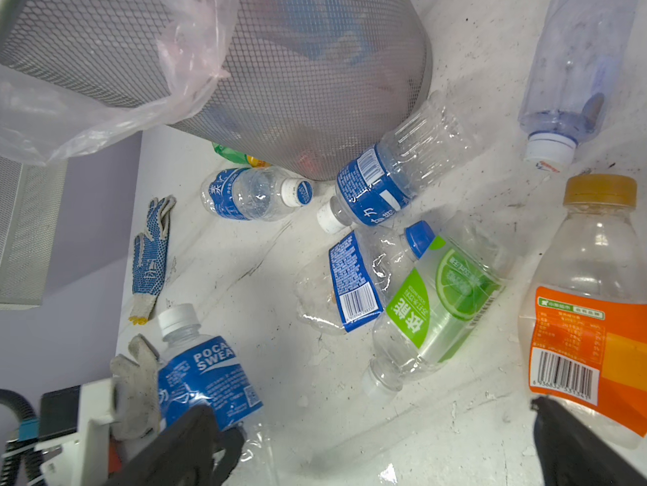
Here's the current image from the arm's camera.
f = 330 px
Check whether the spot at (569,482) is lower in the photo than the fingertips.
Yes.

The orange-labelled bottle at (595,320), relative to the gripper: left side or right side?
From what I can see, right.

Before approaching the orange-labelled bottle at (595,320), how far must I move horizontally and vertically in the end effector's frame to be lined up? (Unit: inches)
It's 5.8 in to the right and 2.3 in down in the gripper's frame.

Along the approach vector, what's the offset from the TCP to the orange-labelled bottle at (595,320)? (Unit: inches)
The orange-labelled bottle at (595,320) is 4.1 in ahead.

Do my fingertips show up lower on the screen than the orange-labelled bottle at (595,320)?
Yes.

